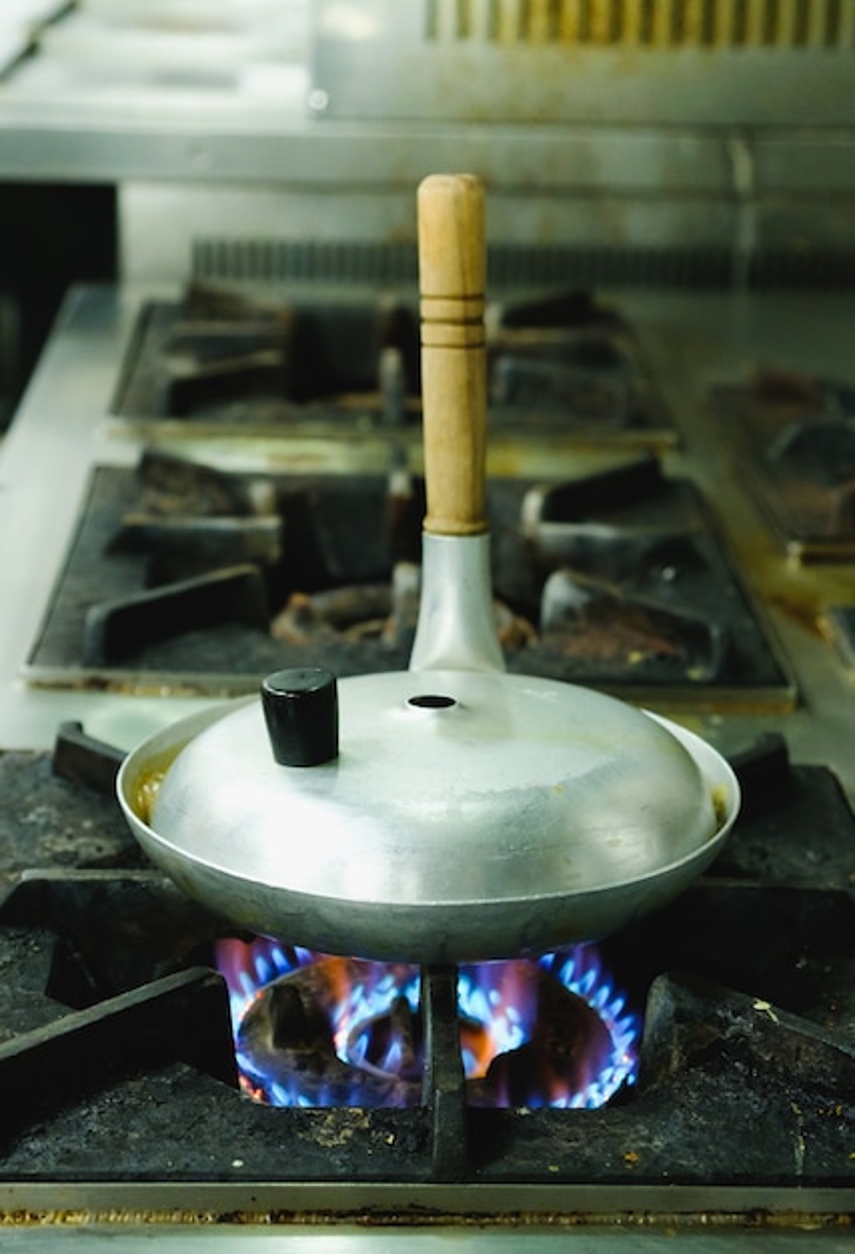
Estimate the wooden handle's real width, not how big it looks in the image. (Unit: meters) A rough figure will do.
0.02
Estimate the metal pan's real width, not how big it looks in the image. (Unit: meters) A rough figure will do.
0.16
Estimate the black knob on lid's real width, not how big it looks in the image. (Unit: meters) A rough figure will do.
0.02
